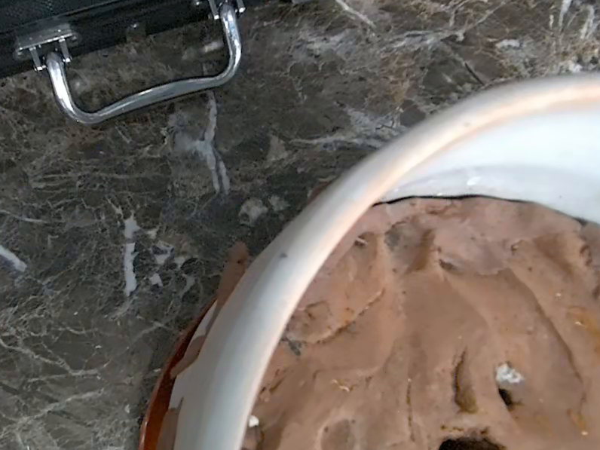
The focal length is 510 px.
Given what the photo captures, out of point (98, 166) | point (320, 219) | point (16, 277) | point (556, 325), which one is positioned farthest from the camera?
point (98, 166)

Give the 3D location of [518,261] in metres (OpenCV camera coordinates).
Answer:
(0.060, 0.010, 0.159)

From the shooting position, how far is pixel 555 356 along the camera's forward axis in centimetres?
15.6

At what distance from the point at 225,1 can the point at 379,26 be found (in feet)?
0.327

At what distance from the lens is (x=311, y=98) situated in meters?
0.300

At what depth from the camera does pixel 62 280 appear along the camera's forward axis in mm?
238

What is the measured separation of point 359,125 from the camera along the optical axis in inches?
12.01

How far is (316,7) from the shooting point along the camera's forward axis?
12.32 inches

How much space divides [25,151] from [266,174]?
0.130 m

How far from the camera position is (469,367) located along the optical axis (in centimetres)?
14.7

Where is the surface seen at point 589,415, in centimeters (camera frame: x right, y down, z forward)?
(7.6, 4.9, 15.4)

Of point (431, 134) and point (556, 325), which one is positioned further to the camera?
point (556, 325)

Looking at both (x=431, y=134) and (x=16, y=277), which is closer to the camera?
(x=431, y=134)

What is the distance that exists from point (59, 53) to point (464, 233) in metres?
0.201

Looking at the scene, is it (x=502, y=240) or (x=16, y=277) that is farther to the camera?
(x=16, y=277)

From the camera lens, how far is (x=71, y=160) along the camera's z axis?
252 millimetres

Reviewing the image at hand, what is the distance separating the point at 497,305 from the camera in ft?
0.505

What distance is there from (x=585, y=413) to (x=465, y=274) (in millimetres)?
47

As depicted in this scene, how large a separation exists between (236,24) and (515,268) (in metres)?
0.185

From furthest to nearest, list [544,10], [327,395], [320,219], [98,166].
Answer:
[544,10] → [98,166] → [327,395] → [320,219]

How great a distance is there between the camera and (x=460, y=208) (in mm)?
157

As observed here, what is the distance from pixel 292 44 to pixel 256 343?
24.5cm

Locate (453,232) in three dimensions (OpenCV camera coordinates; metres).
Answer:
(0.041, 0.002, 0.155)
